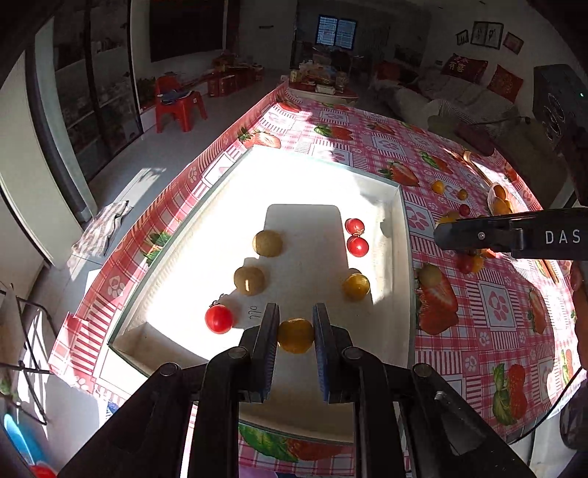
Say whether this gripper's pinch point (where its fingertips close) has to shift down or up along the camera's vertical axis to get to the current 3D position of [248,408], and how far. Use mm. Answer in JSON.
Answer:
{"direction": "down", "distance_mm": 74}

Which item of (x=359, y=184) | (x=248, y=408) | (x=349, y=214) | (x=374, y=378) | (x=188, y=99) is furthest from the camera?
(x=188, y=99)

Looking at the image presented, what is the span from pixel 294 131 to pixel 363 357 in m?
0.438

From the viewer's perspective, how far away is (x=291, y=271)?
0.202 meters

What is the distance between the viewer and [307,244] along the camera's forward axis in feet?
0.734

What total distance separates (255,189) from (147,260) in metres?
0.151

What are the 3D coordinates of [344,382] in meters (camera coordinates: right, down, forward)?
(0.016, 0.045, 0.067)

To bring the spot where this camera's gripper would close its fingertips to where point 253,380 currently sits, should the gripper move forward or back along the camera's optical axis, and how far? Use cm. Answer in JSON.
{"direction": "back", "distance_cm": 6.3}

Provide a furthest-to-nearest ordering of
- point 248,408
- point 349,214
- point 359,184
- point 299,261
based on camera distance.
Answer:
1. point 359,184
2. point 349,214
3. point 299,261
4. point 248,408

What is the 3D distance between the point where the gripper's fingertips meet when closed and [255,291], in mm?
54

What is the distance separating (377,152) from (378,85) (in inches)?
134.10

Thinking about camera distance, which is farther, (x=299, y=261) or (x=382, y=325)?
(x=299, y=261)

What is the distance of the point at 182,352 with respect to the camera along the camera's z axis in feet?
0.472

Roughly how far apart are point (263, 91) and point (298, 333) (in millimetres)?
3421

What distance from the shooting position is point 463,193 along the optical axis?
32.9 centimetres

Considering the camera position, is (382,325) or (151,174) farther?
(151,174)

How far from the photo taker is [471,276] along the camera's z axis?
22.8 centimetres

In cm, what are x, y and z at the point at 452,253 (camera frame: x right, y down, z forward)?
(20.6, 0.3, 24.9)

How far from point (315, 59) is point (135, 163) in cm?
194.5

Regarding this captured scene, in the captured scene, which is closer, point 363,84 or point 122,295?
point 122,295

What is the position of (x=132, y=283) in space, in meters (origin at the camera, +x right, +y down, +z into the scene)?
(-0.142, 0.028, 0.158)

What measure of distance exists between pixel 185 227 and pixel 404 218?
0.221 m

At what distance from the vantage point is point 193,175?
23.1cm

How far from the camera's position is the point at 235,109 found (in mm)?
2008

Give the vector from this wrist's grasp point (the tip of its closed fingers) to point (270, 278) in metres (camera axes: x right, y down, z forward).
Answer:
(-0.022, -0.011, 0.064)

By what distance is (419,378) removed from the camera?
0.195 ft

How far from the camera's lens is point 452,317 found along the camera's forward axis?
7.55 inches
